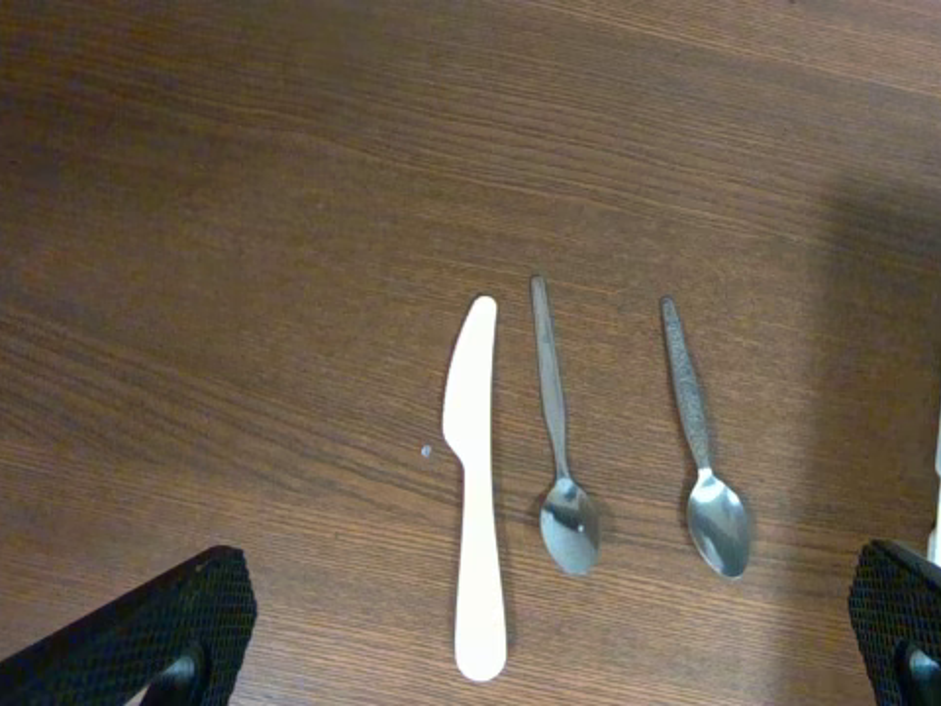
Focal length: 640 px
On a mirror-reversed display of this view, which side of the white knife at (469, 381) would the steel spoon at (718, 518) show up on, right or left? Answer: left
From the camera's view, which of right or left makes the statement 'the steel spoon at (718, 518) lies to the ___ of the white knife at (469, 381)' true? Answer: right
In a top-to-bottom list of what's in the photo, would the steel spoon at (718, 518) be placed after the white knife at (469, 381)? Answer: yes
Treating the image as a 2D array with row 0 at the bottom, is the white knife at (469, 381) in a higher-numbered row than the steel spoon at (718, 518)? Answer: yes
